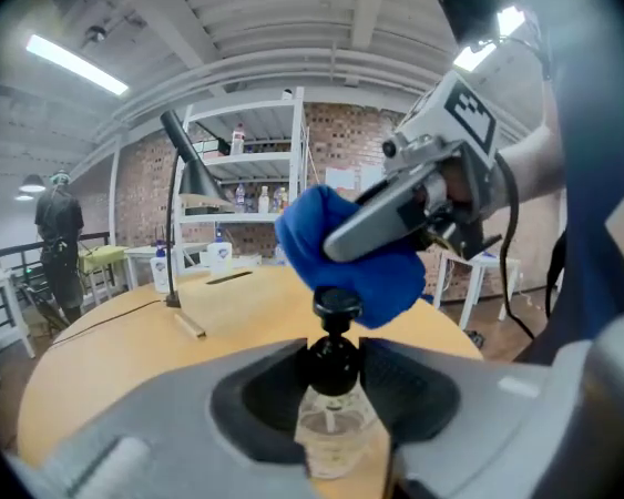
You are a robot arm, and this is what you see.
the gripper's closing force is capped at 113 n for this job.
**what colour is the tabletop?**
light yellowish wood

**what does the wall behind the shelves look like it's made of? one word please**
brick

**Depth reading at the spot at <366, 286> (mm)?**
114

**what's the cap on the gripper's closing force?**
the closing force is capped at 113 n.

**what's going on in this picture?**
a gripper is holding a clear bottle with a black top at a round table while another hand-held gripper holds something blue and soft next to it, in a workshop-like room with shelves and a person in the background.

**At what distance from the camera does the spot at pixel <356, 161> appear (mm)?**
1552

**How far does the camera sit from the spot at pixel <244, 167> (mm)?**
1213

